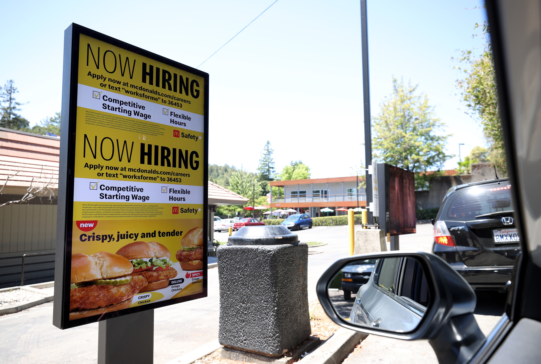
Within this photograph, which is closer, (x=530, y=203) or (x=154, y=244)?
(x=530, y=203)

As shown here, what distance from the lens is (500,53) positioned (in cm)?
90

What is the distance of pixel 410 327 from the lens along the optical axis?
139 cm

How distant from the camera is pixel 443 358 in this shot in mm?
1115

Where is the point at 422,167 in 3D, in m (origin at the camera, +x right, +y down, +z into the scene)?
(19.91, -1.87, 46.69)

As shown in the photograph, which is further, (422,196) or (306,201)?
(306,201)

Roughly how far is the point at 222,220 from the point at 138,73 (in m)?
41.2

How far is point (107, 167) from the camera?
2.80 meters

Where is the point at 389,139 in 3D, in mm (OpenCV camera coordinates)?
(15682, -5607, 47000)

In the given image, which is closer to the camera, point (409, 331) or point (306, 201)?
point (409, 331)

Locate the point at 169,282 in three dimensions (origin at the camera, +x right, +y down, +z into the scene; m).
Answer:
(-0.92, 0.91, 3.24)

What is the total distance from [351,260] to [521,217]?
734mm

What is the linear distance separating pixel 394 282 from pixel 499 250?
26.1 inches

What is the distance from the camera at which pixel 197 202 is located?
3543 mm

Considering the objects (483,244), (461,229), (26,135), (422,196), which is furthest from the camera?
(422,196)

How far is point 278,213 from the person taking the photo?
5394 cm

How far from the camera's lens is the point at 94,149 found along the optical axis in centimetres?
272

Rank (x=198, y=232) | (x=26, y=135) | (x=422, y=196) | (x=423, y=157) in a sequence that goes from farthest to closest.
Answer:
(x=423, y=157) > (x=422, y=196) > (x=26, y=135) > (x=198, y=232)

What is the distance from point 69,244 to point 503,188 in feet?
8.66

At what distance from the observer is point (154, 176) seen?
10.3ft

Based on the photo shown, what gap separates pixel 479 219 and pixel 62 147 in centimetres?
292

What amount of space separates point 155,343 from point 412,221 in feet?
26.0

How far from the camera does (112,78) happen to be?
9.55 ft
